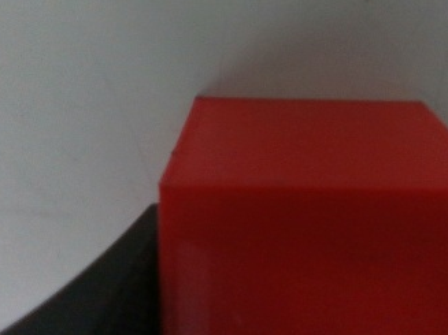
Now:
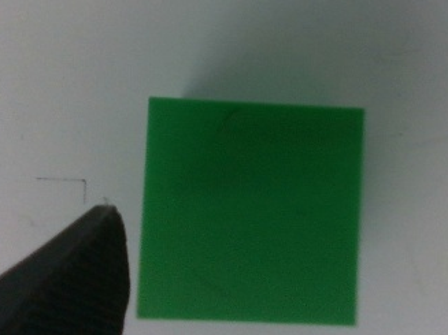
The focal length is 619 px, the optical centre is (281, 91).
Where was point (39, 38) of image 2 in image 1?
out of view
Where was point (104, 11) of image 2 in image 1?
out of view
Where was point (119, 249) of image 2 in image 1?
on the gripper
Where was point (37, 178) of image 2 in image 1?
out of view
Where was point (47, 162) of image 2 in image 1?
out of view
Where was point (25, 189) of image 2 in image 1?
out of view
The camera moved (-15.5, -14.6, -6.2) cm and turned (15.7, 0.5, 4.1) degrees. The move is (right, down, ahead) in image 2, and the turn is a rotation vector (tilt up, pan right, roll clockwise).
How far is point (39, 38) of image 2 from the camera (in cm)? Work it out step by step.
In image 1: out of view, so can't triangulate
Depth ≈ 18.1 cm
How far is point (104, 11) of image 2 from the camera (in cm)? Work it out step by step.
In image 1: out of view, so can't triangulate
Depth ≈ 18.2 cm
